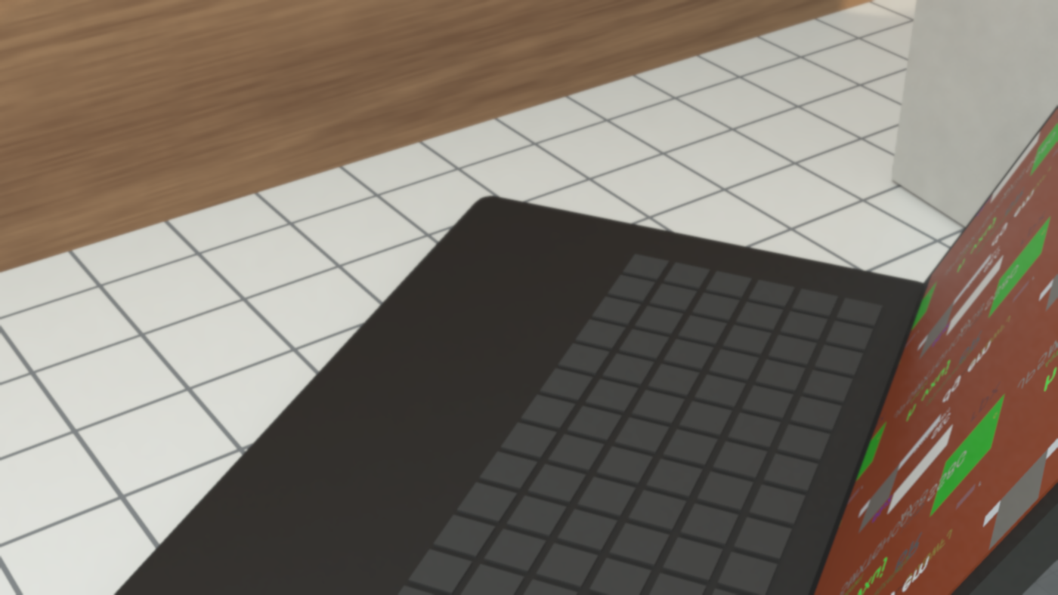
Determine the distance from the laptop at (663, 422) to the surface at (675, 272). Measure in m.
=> 0.107 meters or so.
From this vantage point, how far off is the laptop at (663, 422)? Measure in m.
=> Looks like 0.565 meters.
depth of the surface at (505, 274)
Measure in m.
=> Roughly 0.655 meters from the viewpoint.
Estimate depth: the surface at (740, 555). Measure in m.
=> Maybe 0.502 meters.
